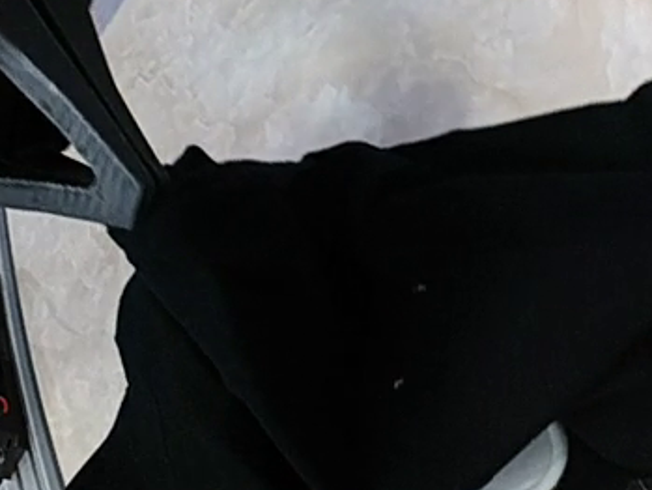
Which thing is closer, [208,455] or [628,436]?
[628,436]

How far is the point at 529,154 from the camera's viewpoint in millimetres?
220

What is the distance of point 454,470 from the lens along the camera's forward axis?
0.583 feet

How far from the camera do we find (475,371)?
19.0cm

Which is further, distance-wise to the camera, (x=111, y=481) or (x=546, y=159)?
(x=111, y=481)

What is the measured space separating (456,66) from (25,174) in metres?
0.178

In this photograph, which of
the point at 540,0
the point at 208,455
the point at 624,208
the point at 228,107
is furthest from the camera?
the point at 228,107

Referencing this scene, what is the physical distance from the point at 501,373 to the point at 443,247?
0.052m

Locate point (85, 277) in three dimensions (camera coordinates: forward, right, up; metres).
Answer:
(0.432, -0.171, -0.025)

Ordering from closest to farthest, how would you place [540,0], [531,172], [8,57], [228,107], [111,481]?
[8,57], [531,172], [540,0], [111,481], [228,107]

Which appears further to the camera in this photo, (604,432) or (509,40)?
(509,40)

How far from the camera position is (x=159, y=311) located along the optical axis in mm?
311

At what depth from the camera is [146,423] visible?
314mm

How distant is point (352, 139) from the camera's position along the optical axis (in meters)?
0.288

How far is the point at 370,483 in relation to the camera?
7.36 inches

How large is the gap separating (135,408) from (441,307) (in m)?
0.190

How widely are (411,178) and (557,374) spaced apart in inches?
3.64

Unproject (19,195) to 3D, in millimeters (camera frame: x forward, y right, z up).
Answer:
(166, -87, 12)

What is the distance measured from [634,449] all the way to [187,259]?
13.7cm

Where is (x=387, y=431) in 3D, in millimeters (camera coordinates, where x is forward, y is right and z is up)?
(196, 18, -59)

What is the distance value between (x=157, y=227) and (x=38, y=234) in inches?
15.84

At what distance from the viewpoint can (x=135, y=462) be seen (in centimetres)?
31.1

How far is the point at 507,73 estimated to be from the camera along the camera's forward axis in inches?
9.50
